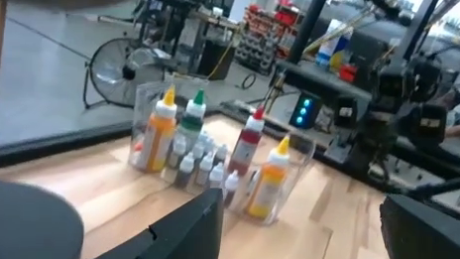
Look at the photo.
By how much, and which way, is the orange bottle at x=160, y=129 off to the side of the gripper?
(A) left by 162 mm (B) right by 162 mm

(A)

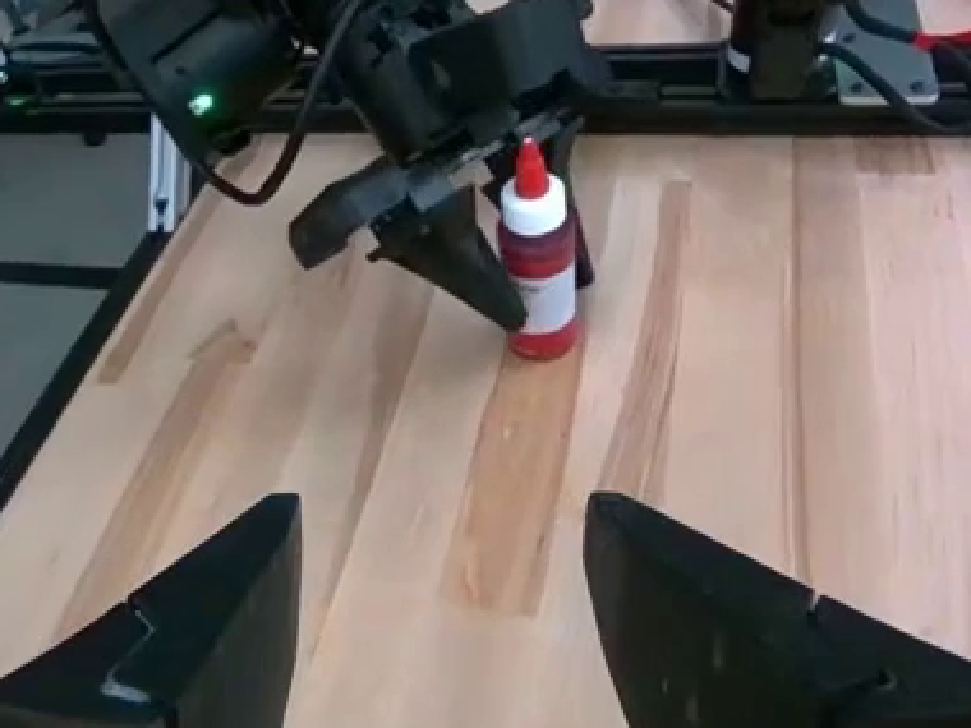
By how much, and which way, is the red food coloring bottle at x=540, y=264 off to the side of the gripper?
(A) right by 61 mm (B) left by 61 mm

(A)

